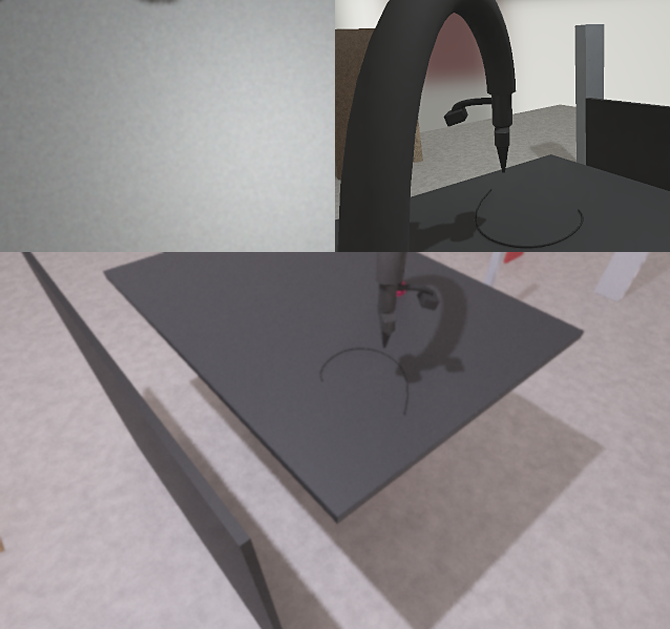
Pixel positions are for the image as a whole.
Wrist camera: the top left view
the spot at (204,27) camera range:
220 millimetres.
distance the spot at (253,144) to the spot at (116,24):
69 millimetres.
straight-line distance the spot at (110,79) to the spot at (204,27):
40 millimetres.
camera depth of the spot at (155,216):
250 millimetres.
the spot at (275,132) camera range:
234 millimetres.
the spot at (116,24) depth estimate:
221 millimetres.
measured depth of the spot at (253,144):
237 millimetres.
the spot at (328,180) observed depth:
241 millimetres.
